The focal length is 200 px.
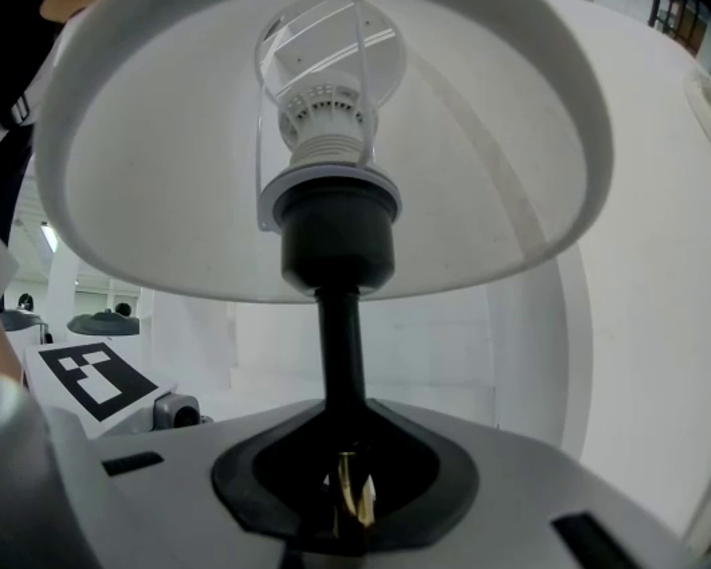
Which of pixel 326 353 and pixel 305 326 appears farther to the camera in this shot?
pixel 305 326

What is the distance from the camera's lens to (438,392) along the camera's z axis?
0.31 metres

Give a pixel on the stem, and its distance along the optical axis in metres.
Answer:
(345,345), 0.091 metres

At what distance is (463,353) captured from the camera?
30.3 cm

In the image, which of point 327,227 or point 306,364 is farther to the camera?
point 306,364

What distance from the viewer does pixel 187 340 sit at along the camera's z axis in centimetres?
45.1

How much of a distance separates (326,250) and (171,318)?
0.59m

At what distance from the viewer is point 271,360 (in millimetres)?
491

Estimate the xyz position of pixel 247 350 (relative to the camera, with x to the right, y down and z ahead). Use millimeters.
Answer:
(-322, 194, 538)

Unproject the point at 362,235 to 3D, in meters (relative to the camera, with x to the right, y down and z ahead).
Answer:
(0.003, -0.023, 0.094)

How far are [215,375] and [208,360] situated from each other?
0.05m

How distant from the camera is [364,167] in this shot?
3.76 inches

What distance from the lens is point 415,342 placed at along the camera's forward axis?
1.147 ft

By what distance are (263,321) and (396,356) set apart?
0.37 meters

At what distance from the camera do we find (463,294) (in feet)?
1.04

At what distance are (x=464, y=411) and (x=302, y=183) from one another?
1.256 ft

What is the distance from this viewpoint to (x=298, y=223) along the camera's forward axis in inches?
3.80

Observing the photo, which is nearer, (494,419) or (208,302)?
(494,419)
